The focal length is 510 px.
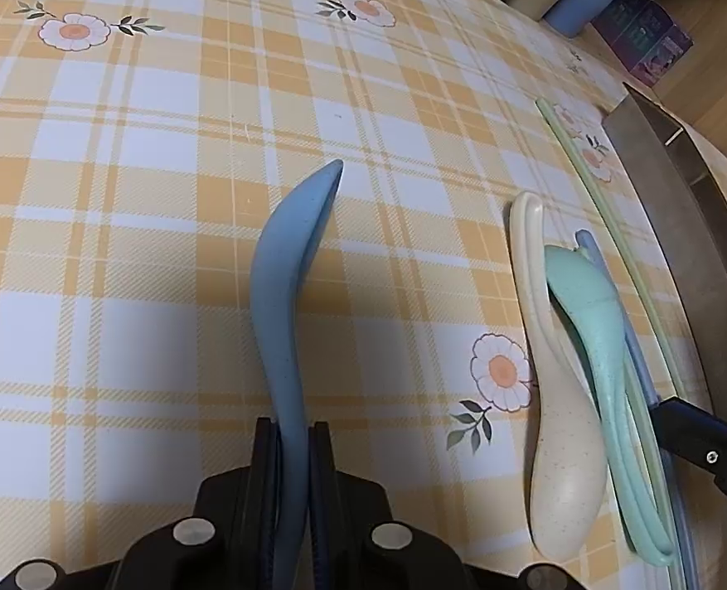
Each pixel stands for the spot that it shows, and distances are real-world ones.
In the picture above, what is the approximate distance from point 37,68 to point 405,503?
7.76 inches

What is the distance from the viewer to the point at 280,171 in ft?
0.574

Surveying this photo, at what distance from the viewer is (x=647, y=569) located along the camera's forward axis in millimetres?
169

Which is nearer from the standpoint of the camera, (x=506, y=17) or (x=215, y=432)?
(x=215, y=432)

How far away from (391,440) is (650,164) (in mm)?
292

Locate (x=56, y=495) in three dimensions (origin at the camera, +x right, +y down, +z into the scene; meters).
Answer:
(-0.069, 0.047, 0.095)

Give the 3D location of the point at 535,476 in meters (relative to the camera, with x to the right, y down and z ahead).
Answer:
(0.059, 0.059, 0.156)

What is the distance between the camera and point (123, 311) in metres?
0.125

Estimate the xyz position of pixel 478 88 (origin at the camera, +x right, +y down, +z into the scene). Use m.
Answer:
(0.072, -0.122, 0.282)

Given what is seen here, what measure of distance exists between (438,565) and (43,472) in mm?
89

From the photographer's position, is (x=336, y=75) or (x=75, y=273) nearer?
(x=75, y=273)

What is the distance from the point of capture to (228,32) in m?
0.205

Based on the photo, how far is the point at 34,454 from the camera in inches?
3.81

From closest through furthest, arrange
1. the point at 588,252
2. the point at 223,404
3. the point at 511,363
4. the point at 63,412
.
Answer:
1. the point at 63,412
2. the point at 223,404
3. the point at 511,363
4. the point at 588,252

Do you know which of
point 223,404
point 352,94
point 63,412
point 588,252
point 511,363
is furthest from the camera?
point 588,252

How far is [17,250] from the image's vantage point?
11.7 centimetres

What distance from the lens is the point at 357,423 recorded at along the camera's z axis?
5.58 inches

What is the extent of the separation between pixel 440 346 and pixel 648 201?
0.244 m

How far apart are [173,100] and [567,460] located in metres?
0.188

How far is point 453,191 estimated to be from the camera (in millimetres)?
215

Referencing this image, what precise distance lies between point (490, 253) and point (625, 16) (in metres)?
0.679

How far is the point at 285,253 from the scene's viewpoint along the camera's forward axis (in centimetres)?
14.4

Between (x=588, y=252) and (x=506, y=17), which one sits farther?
(x=506, y=17)
